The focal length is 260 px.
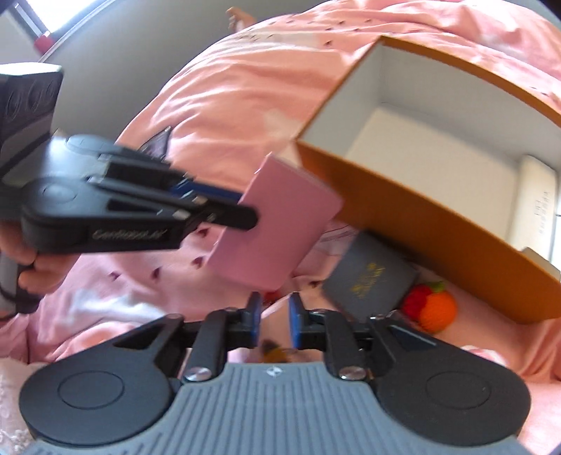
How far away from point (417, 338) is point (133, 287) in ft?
0.714

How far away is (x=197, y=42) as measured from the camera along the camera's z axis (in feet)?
3.319

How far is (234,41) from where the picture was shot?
40.8 centimetres

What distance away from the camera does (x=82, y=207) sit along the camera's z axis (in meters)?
0.094

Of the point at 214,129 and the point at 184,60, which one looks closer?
the point at 214,129

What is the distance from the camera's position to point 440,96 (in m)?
0.255

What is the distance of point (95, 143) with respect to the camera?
15.8cm

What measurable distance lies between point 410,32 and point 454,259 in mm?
518

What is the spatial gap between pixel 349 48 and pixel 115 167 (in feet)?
1.527

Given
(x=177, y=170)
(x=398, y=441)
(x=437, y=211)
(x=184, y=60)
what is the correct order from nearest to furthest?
(x=398, y=441) < (x=437, y=211) < (x=177, y=170) < (x=184, y=60)

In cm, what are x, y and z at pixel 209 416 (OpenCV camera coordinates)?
(-1.3, 3.5, 4.1)

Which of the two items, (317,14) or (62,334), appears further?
(317,14)

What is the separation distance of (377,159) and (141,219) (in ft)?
0.925

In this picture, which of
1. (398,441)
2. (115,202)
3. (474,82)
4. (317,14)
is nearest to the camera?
(398,441)

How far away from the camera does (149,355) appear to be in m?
0.061

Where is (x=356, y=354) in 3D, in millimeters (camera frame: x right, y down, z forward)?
(22, 33, 65)

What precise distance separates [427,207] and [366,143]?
0.186 meters

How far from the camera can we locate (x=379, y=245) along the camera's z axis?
0.774 feet

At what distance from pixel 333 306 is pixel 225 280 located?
11.3cm

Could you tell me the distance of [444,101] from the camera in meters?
0.258

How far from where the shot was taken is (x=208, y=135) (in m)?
0.287

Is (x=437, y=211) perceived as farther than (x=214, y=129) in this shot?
No

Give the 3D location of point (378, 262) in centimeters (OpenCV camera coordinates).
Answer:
(9.6, 2.5, 23.2)
